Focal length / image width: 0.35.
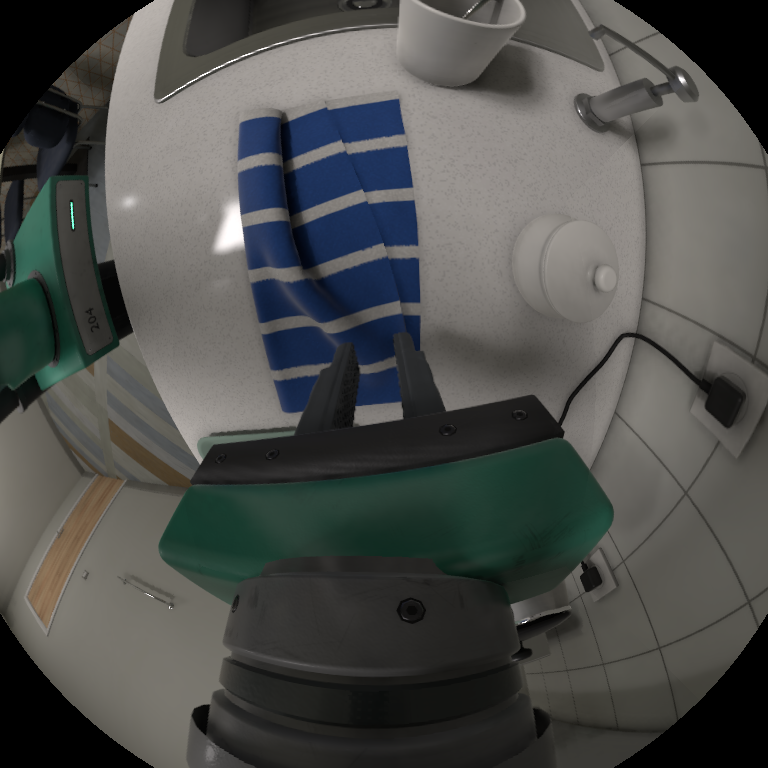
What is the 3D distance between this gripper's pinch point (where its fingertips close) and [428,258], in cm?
9.6

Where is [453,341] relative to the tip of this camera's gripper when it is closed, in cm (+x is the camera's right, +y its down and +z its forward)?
(7.0, -1.9, 5.8)

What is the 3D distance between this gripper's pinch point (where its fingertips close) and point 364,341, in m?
0.046

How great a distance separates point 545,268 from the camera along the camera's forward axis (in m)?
0.145

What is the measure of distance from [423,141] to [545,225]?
0.387 feet

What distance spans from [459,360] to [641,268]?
0.266 m

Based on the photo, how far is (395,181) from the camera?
17.2 centimetres

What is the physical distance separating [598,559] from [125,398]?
2486 mm

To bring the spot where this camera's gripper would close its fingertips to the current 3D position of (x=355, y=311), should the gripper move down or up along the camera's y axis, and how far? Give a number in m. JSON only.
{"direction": "up", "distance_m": 0.041}

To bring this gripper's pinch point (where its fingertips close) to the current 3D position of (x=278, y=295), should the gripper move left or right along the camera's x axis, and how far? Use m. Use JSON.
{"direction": "left", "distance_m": 0.085}

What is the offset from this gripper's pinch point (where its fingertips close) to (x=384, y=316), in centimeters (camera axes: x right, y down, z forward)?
(0.6, -3.8, 4.4)

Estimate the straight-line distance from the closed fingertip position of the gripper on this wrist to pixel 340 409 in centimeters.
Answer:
7.7

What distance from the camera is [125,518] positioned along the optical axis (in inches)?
54.99

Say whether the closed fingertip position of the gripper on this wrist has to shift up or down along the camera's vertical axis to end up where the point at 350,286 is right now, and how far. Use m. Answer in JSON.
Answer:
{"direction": "up", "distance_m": 0.061}

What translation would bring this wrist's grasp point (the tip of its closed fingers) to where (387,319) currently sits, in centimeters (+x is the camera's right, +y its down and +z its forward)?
(0.8, -3.5, 4.5)

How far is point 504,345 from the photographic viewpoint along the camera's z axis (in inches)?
9.64

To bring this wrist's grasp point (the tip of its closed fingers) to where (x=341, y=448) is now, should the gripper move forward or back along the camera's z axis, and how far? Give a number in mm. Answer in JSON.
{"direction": "back", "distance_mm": 114}

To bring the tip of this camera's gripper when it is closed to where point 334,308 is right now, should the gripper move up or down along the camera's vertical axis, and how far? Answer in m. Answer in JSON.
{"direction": "up", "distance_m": 0.040}

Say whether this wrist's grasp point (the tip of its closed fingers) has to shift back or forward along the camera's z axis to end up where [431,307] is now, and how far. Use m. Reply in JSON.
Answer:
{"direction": "forward", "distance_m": 0.042}

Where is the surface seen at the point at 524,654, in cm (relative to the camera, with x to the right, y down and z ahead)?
(11.2, 21.6, 11.5)
